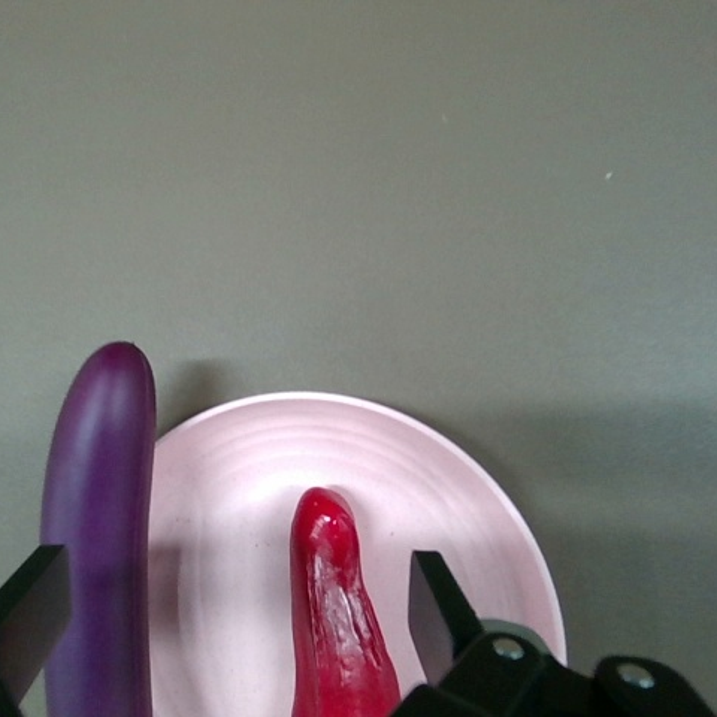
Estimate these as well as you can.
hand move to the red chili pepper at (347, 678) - right: 3.7 cm; down: 6.0 cm; forward: 4.6 cm
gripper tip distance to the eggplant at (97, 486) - 6.4 cm
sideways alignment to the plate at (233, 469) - left: 0.9 cm
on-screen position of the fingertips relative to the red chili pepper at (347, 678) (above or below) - above
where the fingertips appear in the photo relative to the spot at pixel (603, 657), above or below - above
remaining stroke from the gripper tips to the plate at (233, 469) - 9.8 cm
